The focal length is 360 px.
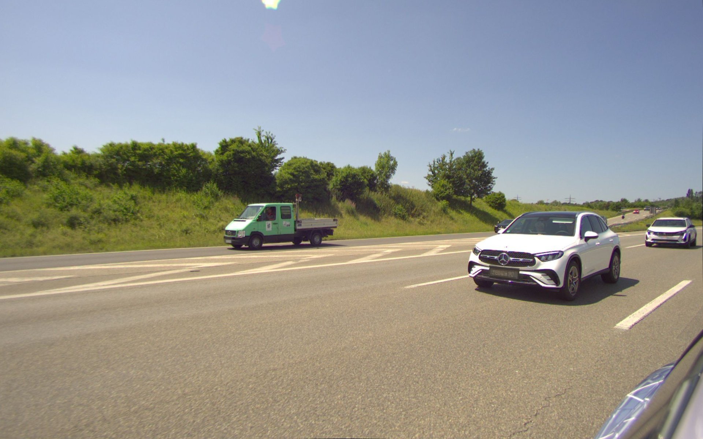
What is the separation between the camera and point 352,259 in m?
12.6

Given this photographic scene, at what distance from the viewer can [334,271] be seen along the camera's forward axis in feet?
31.7

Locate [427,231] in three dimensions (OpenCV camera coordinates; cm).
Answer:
(729, 143, 3305)

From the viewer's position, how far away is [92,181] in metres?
22.2

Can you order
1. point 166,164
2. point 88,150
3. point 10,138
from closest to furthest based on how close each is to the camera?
point 10,138 < point 88,150 < point 166,164

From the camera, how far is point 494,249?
24.0ft

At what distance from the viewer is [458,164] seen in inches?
2013

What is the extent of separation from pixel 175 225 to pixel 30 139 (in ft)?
35.3

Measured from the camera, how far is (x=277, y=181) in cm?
3034

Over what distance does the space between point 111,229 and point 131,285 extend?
13505 millimetres

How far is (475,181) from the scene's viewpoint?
5461 centimetres

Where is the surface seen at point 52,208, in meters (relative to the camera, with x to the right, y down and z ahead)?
(-14.98, -0.35, 18.47)

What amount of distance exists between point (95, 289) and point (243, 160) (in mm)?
22254

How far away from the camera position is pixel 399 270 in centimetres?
997

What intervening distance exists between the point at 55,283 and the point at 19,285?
0.60 meters

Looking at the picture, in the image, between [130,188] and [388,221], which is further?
[388,221]

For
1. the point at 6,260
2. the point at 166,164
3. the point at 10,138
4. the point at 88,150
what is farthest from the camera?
the point at 166,164

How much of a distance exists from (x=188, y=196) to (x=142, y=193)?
107 inches

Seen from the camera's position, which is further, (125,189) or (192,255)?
(125,189)

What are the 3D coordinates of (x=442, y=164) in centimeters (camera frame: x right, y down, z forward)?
(1377, -707, 5214)

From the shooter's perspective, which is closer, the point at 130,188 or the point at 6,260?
the point at 6,260

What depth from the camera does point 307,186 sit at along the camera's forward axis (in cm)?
3260

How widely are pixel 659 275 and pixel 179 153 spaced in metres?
27.1
